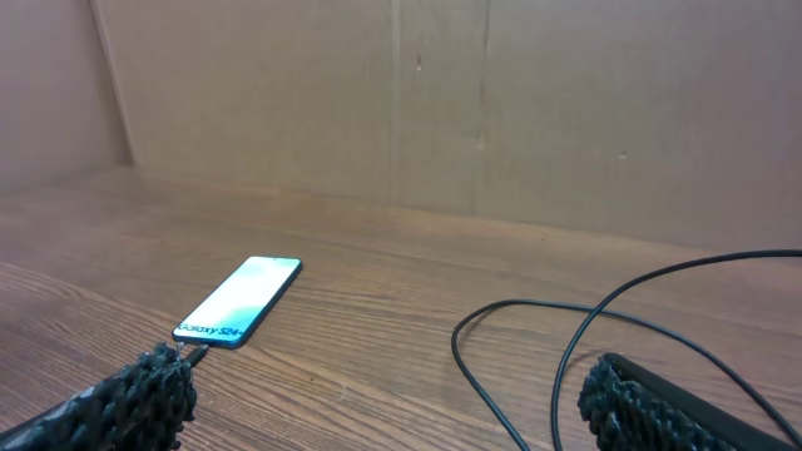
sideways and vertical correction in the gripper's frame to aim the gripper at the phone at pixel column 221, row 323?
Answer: Go 18cm left and 19cm down.
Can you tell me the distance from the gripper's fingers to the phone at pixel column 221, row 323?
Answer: Something like 36cm.
